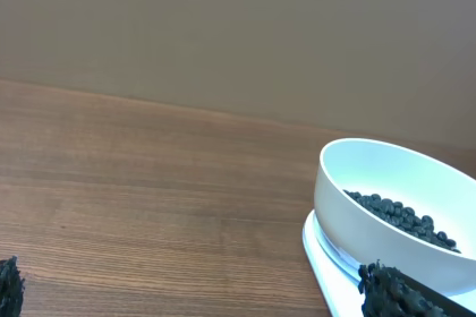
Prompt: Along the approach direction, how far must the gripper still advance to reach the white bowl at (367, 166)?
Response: 26.8 centimetres

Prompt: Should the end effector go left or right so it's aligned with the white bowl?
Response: right

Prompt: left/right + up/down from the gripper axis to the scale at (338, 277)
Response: right: 11.7 centimetres, down: 16.2 centimetres

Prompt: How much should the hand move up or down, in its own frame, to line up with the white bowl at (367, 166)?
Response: down: 11.0 centimetres

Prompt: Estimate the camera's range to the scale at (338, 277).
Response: 31.3 centimetres

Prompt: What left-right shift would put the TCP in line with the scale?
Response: right: 11.7 centimetres

